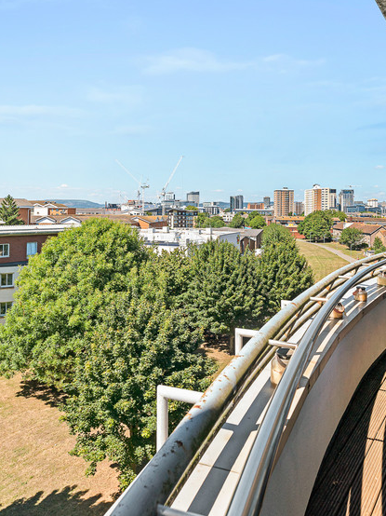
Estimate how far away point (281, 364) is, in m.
2.467
